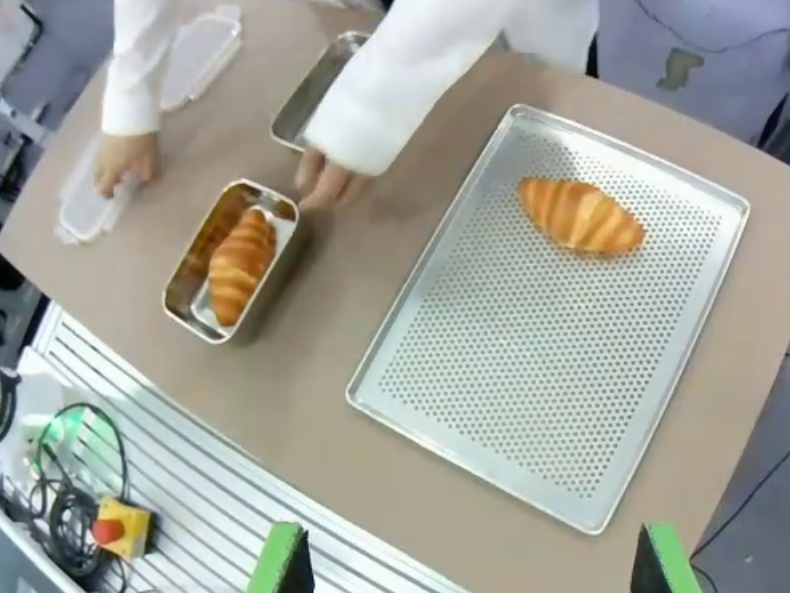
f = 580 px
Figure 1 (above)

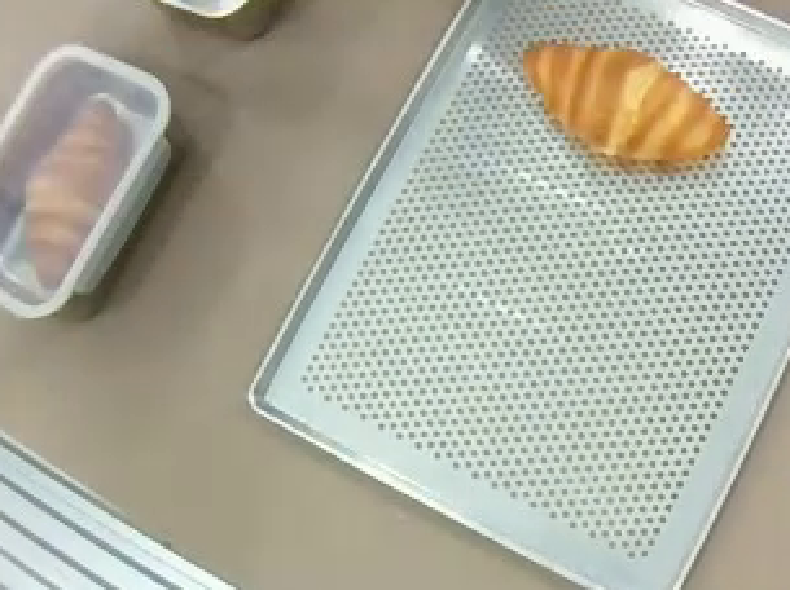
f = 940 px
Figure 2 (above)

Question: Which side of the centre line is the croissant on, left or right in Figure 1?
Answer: Right

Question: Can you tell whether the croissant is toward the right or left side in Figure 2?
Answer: Right

